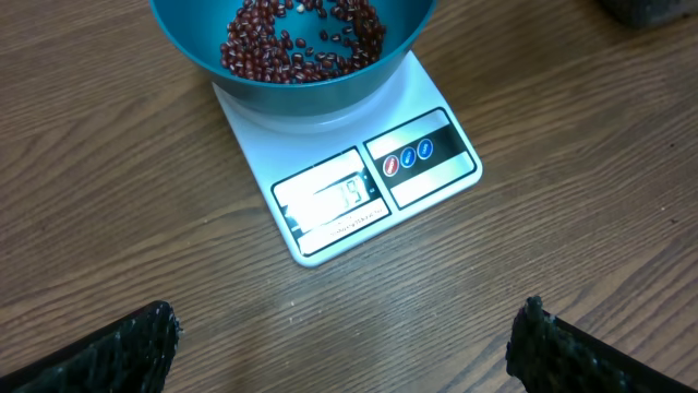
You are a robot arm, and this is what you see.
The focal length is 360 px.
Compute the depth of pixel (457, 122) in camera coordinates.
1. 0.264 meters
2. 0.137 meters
1
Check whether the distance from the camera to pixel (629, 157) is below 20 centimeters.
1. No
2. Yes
1
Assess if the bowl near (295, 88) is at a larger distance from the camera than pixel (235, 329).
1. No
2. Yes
1
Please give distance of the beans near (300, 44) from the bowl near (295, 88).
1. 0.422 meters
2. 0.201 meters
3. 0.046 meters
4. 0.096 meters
4
